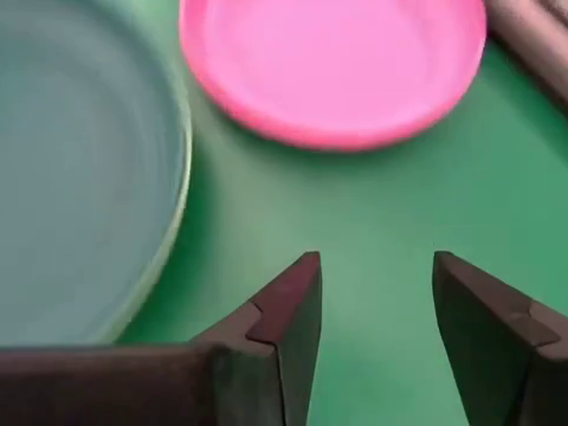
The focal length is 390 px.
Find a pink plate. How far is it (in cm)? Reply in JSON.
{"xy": [333, 59], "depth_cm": 26.8}
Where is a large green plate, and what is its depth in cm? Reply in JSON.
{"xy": [56, 166], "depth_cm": 22.4}
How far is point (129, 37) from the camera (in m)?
0.251
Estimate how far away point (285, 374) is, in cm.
6.5
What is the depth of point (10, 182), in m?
0.219
